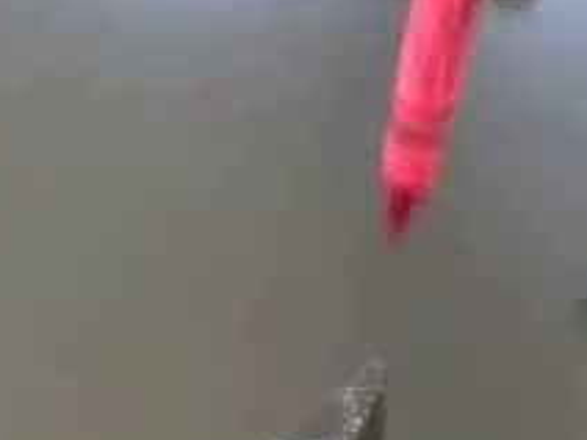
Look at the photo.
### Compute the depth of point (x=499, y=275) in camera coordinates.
~10.8 inches

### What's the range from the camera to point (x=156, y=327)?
~10.4 inches

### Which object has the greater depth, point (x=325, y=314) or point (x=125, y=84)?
Point (x=125, y=84)

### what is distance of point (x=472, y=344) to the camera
~10.0 inches

